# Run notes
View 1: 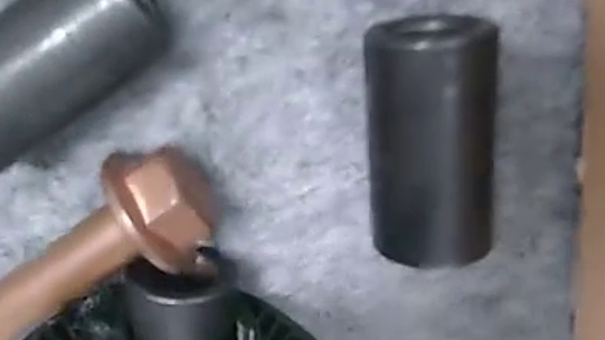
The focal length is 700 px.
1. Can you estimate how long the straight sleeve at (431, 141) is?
0.036 metres.
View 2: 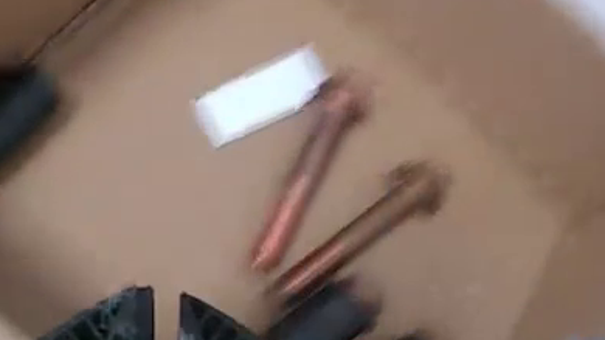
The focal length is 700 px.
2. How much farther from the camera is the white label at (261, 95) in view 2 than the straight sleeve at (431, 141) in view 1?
0.147 metres.
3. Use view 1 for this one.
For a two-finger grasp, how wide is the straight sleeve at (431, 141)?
0.017 metres.
